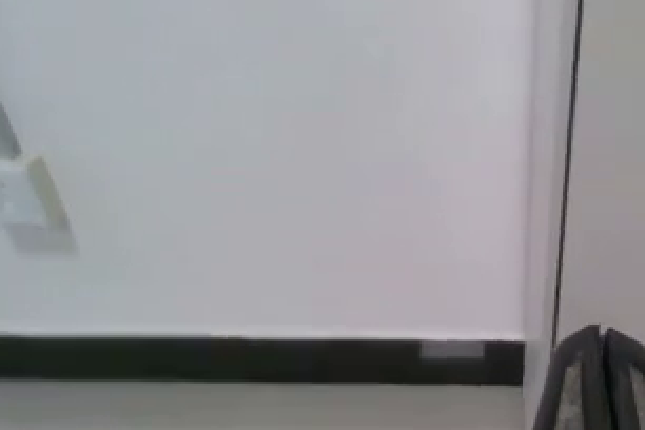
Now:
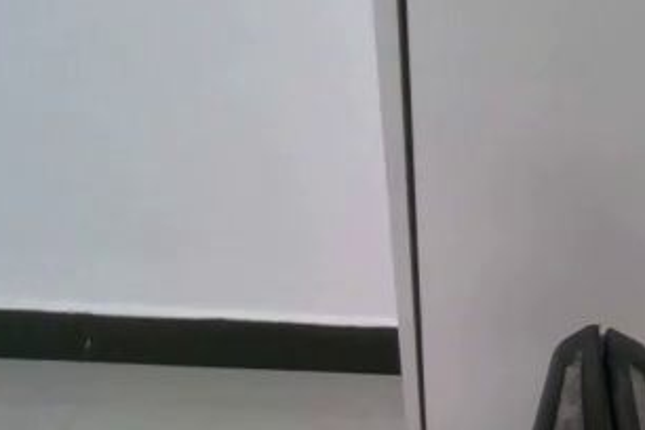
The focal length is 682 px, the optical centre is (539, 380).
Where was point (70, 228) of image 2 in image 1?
[247, 267]
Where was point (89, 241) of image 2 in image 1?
[259, 277]
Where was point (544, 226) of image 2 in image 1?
out of view
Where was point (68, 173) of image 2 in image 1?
[254, 222]
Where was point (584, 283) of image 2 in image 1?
out of view
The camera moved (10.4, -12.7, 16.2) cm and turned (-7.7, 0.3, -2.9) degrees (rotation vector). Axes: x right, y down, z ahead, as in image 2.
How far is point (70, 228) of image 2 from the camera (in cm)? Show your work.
Match in image 1: (247, 267)
Lens distortion: small
With the camera's turn undone = (247, 267) rotated by (7.7, -0.3, 2.9) degrees = (241, 154)
Disparity in x = 241 − 70 = 171 px
Pixels from centre = 241 − 539 = -298 px
Depth = (focal length × move right − pixels from centre × move ahead) ÷ disparity = (682 × 10.4 − (-298) × 16.2) ÷ 171 = (7092.8 − (-4827.6)) ÷ 171 = 11920.4 ÷ 171 = 69.7 cm
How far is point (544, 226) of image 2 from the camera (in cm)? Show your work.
Match in image 1: out of view, so can't triangulate
Depth by eye ≈ 35.8 cm
